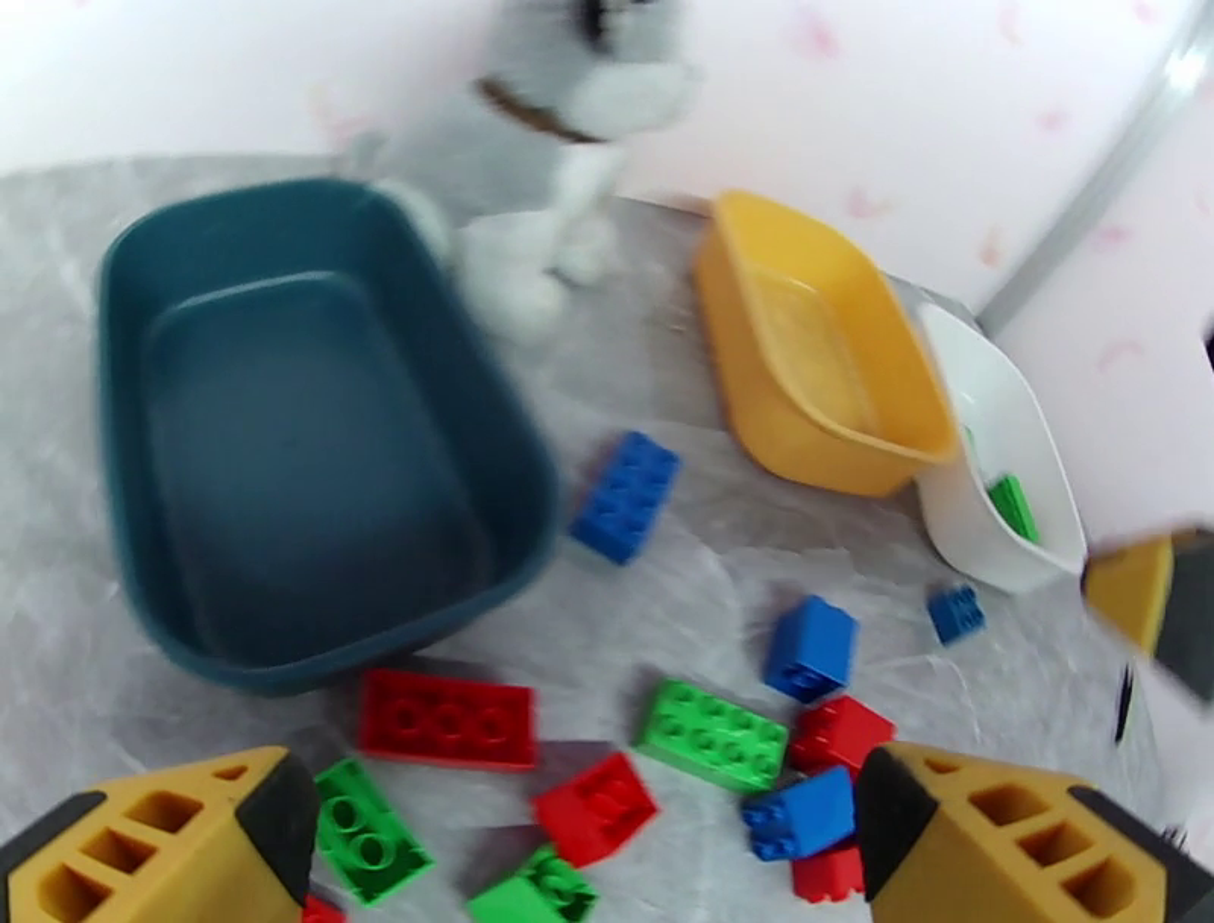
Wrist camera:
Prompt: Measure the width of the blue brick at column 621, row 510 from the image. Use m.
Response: It measures about 0.032 metres.

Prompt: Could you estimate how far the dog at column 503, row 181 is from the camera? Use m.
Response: The dog at column 503, row 181 sits about 0.290 metres away.

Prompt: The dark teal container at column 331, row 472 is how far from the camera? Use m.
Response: That's 0.271 metres.

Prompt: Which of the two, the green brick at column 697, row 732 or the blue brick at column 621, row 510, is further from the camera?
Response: The blue brick, I'd say.

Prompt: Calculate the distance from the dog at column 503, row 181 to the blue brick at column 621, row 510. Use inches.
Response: Estimated: 6.7 inches.

